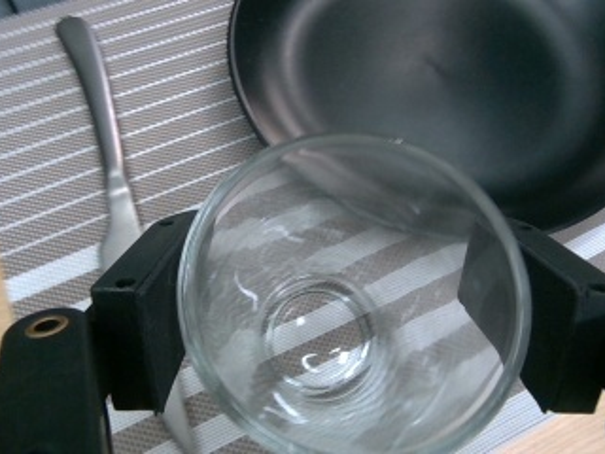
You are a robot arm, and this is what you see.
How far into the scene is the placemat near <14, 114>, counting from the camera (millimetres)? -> Roughly 206 millimeters.
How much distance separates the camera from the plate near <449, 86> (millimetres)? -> Roughly 215 millimeters.
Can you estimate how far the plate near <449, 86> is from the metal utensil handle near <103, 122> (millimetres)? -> Roughly 177 millimeters.
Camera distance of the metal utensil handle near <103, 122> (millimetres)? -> Roughly 202 millimeters.
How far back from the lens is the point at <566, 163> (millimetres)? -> Roughly 193 millimeters.
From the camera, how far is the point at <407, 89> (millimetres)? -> Roughly 213 millimeters.
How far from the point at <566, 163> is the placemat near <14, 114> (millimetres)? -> Roughly 273 millimeters.
